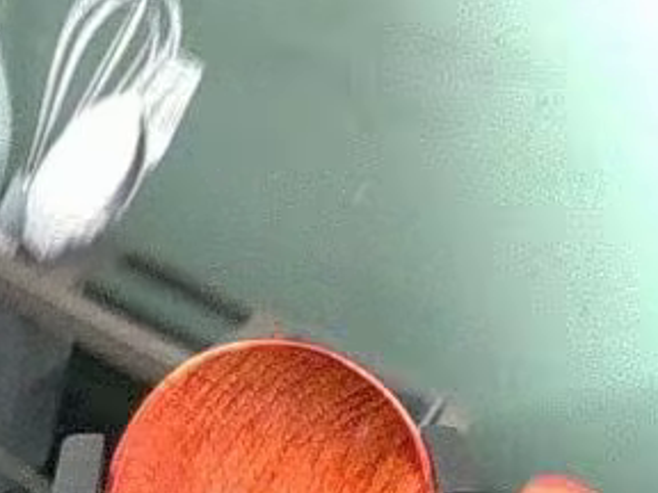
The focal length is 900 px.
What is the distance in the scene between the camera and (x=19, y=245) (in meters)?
0.345

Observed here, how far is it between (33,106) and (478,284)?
0.539 metres

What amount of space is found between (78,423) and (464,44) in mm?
479

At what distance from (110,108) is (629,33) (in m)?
0.562

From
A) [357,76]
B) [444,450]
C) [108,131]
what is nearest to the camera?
[444,450]

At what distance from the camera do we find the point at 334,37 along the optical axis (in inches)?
33.59

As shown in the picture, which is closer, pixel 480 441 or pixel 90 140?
pixel 90 140

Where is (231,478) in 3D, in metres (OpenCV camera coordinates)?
(-0.018, 0.042, 0.168)

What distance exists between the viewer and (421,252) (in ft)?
2.931

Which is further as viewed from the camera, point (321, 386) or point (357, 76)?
point (357, 76)

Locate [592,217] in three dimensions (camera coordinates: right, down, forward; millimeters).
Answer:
(226, -28, 824)

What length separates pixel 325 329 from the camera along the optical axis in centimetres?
96.1

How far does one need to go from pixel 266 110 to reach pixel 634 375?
0.415 meters

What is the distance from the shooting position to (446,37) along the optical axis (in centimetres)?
81.5

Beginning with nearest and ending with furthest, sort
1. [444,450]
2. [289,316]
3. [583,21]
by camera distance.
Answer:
[444,450]
[583,21]
[289,316]

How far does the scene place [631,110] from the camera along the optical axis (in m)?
0.782

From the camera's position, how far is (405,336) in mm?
929

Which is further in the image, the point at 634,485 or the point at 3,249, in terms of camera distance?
the point at 634,485

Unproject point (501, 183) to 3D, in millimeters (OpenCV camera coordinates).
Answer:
(153, -59, 842)

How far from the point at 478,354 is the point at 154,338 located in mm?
622

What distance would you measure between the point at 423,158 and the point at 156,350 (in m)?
0.575

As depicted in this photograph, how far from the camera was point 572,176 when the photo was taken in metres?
0.817

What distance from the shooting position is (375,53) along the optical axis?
843 mm
